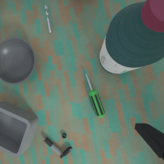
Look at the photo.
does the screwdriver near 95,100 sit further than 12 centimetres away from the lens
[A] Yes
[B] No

[A] Yes

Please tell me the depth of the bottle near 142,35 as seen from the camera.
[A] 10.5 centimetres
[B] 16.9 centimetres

[A] 10.5 centimetres

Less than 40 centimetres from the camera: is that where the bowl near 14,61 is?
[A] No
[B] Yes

[B] Yes

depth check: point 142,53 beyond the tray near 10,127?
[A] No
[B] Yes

[A] No

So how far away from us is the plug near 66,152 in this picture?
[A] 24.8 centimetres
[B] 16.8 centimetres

[A] 24.8 centimetres

